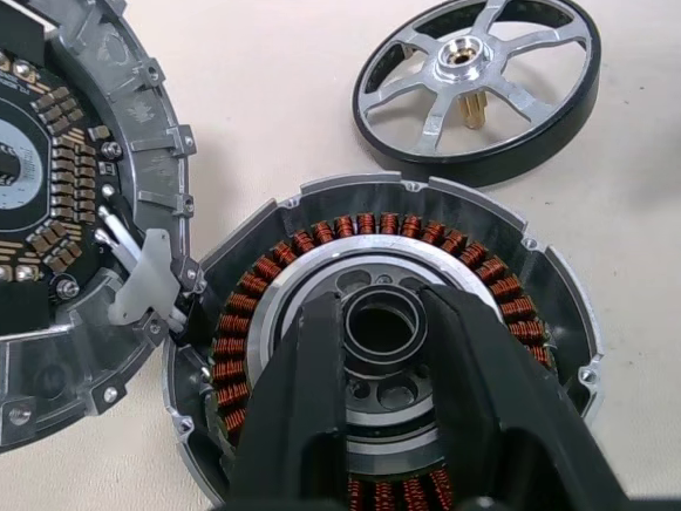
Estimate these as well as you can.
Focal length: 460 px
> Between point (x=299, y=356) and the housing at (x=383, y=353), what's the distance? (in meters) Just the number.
0.028
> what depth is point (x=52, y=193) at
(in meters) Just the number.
0.083
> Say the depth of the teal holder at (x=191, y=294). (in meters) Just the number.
no teal holder in view
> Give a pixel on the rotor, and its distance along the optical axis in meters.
(x=478, y=69), 0.152m
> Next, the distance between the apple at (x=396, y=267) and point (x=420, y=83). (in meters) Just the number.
not visible
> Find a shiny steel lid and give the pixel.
no shiny steel lid in view
